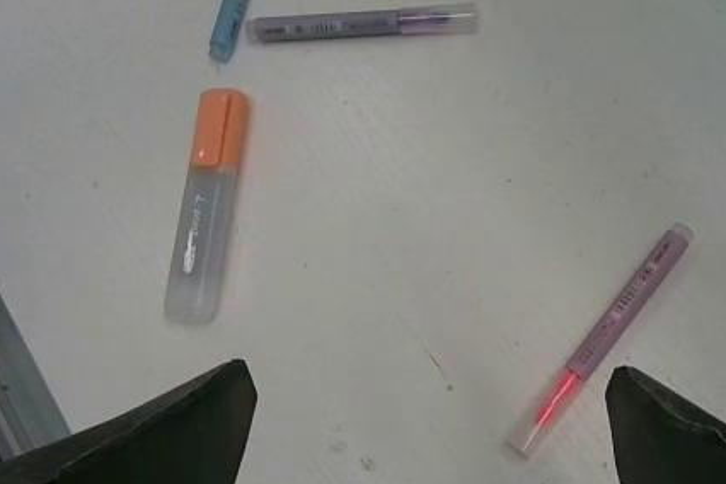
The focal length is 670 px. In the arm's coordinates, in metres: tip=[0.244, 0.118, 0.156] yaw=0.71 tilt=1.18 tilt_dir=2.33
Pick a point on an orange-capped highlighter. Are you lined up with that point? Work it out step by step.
Orange-capped highlighter: at (205, 225)
Spot straight below the gripper: (477, 443)
Offset right in the picture: about -0.129 m
Offset up in the picture: about 0.100 m
Picture right, in the arm's axes = (cos(yaw), sin(yaw)) = (cos(0.71), sin(0.71)) = (0.758, 0.652)
Picture up, in the arm's axes = (-sin(yaw), cos(yaw)) = (-0.652, 0.758)
Move = offset right * picture right + offset up * picture up = -0.129 * (0.758, 0.652) + 0.100 * (-0.652, 0.758) = (-0.163, -0.008) m
New position = tip + move = (0.244, 0.118) + (-0.163, -0.008) = (0.081, 0.110) m
Distance to move = sqrt((-0.163)^2 + (-0.008)^2) = 0.163 m
Lined up (within 0.02 m)? 0.163 >= 0.02, so no
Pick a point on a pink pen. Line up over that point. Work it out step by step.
Pink pen: at (674, 242)
Spot straight below the gripper: (477, 443)
Offset right in the picture: about 0.085 m
Offset up in the picture: about 0.084 m
Picture right, in the arm's axes = (cos(yaw), sin(yaw)) = (cos(0.71), sin(0.71)) = (0.758, 0.652)
Picture up, in the arm's axes = (-sin(yaw), cos(yaw)) = (-0.652, 0.758)
Move = offset right * picture right + offset up * picture up = 0.085 * (0.758, 0.652) + 0.084 * (-0.652, 0.758) = (0.010, 0.119) m
New position = tip + move = (0.244, 0.118) + (0.010, 0.119) = (0.254, 0.237) m
Distance to move = sqrt(0.010^2 + 0.119^2) = 0.119 m
Lined up before moving (within 0.02 m)? 0.119 >= 0.02, so no
